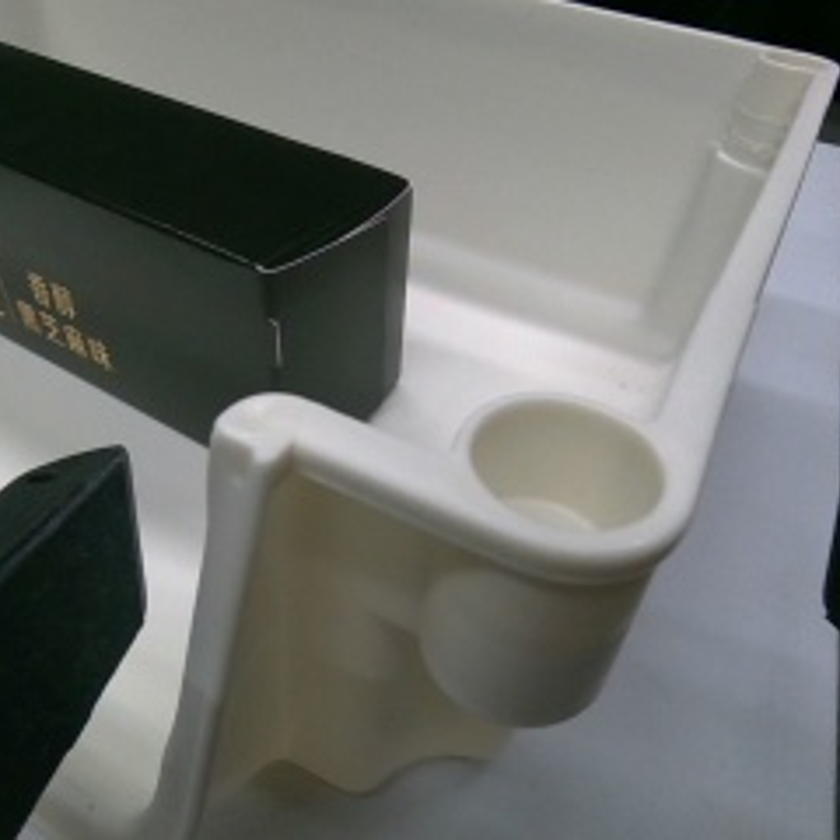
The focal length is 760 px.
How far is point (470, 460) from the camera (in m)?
0.063
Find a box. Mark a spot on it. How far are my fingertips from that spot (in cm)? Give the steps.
Where the fingertips would meet: pixel (478, 478), depth ≈ 11.2 cm
Box: pixel (61, 225), depth ≈ 15.4 cm
Ahead = object depth − fingertip depth = 15.4 − 11.2 = 4.2 cm
Right of the fingertips ≈ -8.1 cm
Down from the fingertips ≈ -4.8 cm
Total distance = √(ahead² + right² + down²) = √(4.2² + (-8.1)² + (-4.8)²) = 10.3 cm
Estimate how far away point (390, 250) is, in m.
0.160
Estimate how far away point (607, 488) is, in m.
0.069
